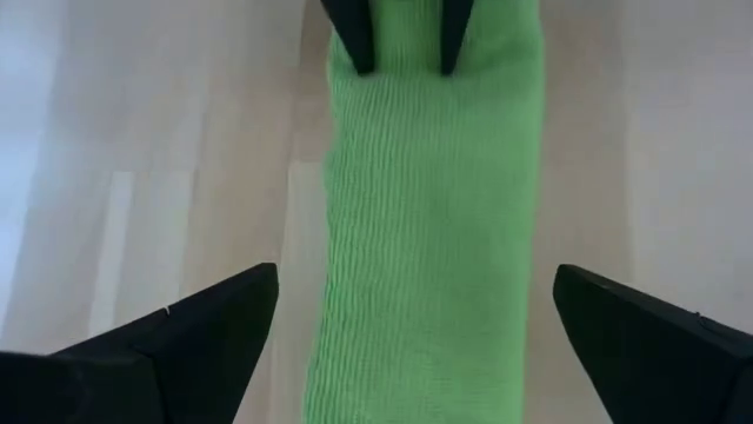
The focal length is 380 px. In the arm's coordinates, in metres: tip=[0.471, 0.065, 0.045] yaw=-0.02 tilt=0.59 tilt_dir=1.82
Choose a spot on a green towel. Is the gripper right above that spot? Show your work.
Green towel: at (432, 160)
Spot straight below the gripper: (422, 285)
Offset right in the picture ≈ 0.005 m
Offset up in the picture ≈ 0.047 m
Picture right, in the arm's axes = (cos(yaw), sin(yaw)) = (cos(-0.02), sin(-0.02)) = (1.000, -0.020)
Picture up, in the arm's axes = (-sin(yaw), cos(yaw)) = (0.020, 1.000)
Move = offset right × picture right + offset up × picture up = 0.005 × (1.000, -0.020) + 0.047 × (0.020, 1.000) = (0.006, 0.047) m
Target = tip + move = (0.471, 0.065) + (0.006, 0.047) = (0.477, 0.112) m
Distance to move = √(0.006² + 0.047²) = 0.047 m
Lined up (within 0.02 m)? 0.047 ≥ 0.02, so no
